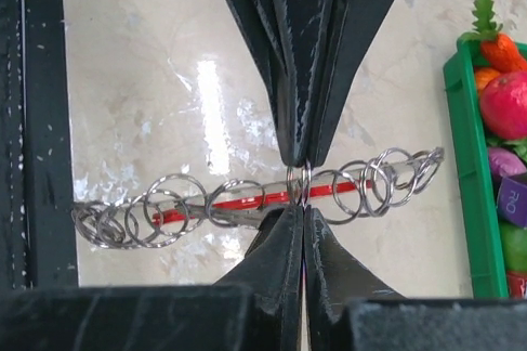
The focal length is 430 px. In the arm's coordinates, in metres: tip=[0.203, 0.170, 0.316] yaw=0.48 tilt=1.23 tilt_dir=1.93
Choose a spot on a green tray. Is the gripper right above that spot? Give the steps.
Green tray: pixel (487, 269)
Spot straight below the gripper: (206, 279)
Offset right in the picture ≈ 0.311 m
Offset up in the picture ≈ 0.015 m
Picture right, in the arm's axes = (cos(yaw), sin(yaw)) = (cos(0.48), sin(0.48)) = (0.887, 0.462)
Picture up, in the arm's axes = (-sin(yaw), cos(yaw)) = (-0.462, 0.887)
Move = offset right · picture right + offset up · picture up = 0.311 · (0.887, 0.462) + 0.015 · (-0.462, 0.887) = (0.269, 0.157) m
Target = tip + move = (0.203, 0.170) + (0.269, 0.157) = (0.472, 0.327) m
Length of the move = √(0.269² + 0.157²) = 0.311 m
Lined up (within 0.02 m)? 0.311 ≥ 0.02, so no
